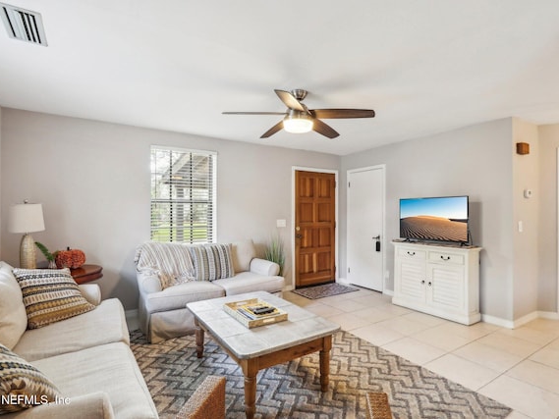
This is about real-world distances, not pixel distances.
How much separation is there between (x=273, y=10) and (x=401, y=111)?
2082mm

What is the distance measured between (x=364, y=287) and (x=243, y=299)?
9.81ft

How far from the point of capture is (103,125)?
3.58 metres

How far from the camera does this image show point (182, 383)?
7.42ft

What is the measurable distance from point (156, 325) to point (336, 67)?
2901 millimetres

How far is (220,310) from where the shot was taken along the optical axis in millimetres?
2535

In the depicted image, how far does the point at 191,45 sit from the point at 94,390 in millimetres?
2027

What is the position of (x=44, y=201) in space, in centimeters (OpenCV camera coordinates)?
(-263, -9, 326)

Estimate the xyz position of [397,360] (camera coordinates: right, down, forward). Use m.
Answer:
(1.05, 1.35, 2.63)

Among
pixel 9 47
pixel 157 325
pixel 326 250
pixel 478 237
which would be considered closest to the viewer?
pixel 9 47

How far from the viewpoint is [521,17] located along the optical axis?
65.0 inches

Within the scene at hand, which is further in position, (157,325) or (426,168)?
(426,168)

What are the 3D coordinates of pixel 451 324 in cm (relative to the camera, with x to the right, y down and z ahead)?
(202, 135, 349)

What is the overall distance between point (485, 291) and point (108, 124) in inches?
198

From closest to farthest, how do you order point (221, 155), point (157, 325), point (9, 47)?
point (9, 47) → point (157, 325) → point (221, 155)

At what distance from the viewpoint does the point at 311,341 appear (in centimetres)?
211

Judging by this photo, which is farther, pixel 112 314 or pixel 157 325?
pixel 157 325

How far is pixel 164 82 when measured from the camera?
8.17 feet

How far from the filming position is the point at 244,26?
172 centimetres

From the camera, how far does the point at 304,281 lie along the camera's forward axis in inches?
204

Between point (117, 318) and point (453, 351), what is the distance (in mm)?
2996

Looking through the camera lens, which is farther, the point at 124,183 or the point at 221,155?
the point at 221,155

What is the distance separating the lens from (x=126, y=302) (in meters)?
3.67
